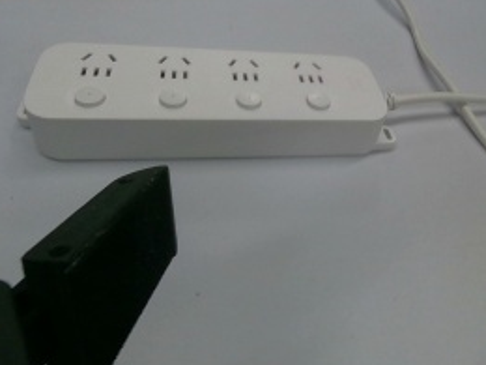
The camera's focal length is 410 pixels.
How long is it, the power strip at (210, 113) (cm)? Tell me briefly.
=> Somewhere around 19.9cm.
From where this photo was taken, how far away is the power strip at (210, 113) (cm)? Tell me briefly.
=> The depth is 22.2cm.
